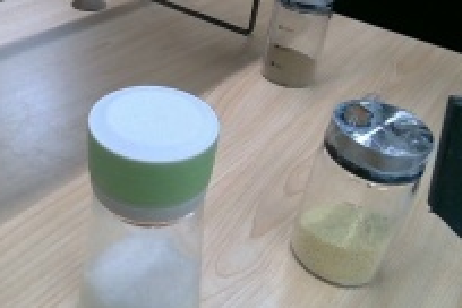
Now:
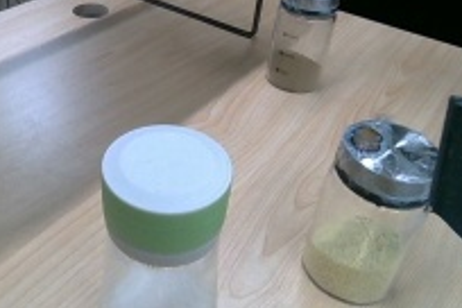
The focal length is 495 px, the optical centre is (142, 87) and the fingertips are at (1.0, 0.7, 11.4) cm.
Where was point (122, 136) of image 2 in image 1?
[110, 92]
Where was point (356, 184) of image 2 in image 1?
[345, 159]
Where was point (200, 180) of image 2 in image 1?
[187, 132]
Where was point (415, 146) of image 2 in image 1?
[405, 123]
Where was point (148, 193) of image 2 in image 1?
[134, 143]
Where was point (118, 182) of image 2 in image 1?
[105, 133]
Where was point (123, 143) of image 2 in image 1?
[111, 100]
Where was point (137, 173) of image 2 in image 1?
[124, 126]
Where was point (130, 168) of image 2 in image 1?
[117, 122]
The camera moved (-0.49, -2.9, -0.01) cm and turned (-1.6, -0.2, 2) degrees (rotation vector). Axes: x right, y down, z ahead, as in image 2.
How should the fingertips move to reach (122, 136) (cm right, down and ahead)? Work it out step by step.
Same point in image 1: (110, 92)
Lens distortion: small
Corrected for the turn = (110, 92) rotated by (1.6, 0.2, -2) degrees = (112, 79)
Disparity in y = 79 - 136 = -57 px
Pixels from centre = 79 - 87 = -8 px
Depth = (focal length · move down - pixels from centre · move ahead) / disparity = (495 · (-2.9) - (-8) · (-0.01)) / (-57) = (-1435.5 - 0.08) / (-57) = -1435.58 / (-57) = 25.2 cm
Right of the camera = (x - centre x) · depth / focal length = (122 - 142) · 25.2 / 495 = -1.0 cm
Down from the camera = (y - centre y) · depth / focal length = (136 - 87) · 25.2 / 495 = 2.5 cm
Offset = (right, down, depth) - fingertips = (-1.0, 2.5, 25.2) - (1.0, 0.7, 11.4) = (-2.0, 1.8, 13.8) cm
Would the fingertips close on that exact spot? no
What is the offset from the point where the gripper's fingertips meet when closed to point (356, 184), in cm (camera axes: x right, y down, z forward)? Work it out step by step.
Same point in image 1: (345, 159)
Lens distortion: small
Corrected for the turn = (345, 159) rotated by (1.6, 0.2, -2) degrees = (348, 138)
Disparity in y = 138 - 184 = -46 px
Pixels from centre = 138 - 87 = 51 px
Depth = (focal length · move down - pixels from centre · move ahead) / disparity = (495 · (-2.9) - 51 · (-0.01)) / (-46) = (-1435.5 - (-0.51)) / (-46) = -1434.99 / (-46) = 31.2 cm
Right of the camera = (x - centre x) · depth / focal length = (356 - 142) · 31.2 / 495 = 13.5 cm
Down from the camera = (y - centre y) · depth / focal length = (184 - 87) · 31.2 / 495 = 6.1 cm
Offset = (right, down, depth) - fingertips = (13.5, 6.1, 31.2) - (1.0, 0.7, 11.4) = (12.5, 5.4, 19.8) cm
Would the fingertips close on that exact spot? no
